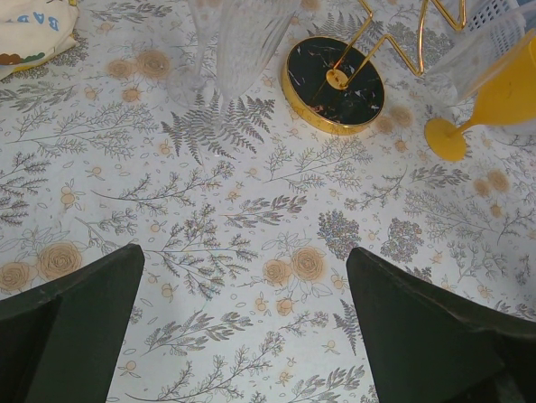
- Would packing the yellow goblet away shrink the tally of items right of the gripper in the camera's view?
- yes
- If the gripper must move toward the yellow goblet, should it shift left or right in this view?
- right
